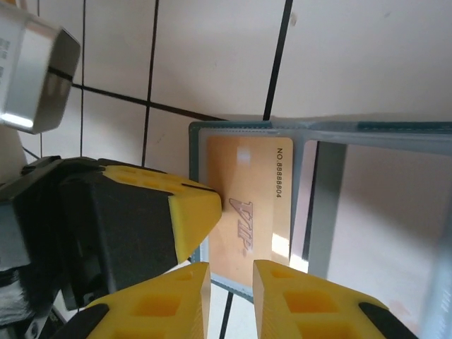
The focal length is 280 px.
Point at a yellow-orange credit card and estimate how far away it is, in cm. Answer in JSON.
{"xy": [248, 167], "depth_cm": 15.7}
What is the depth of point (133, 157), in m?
0.225
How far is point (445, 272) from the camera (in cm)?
10.9
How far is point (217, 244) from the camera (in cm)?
17.7
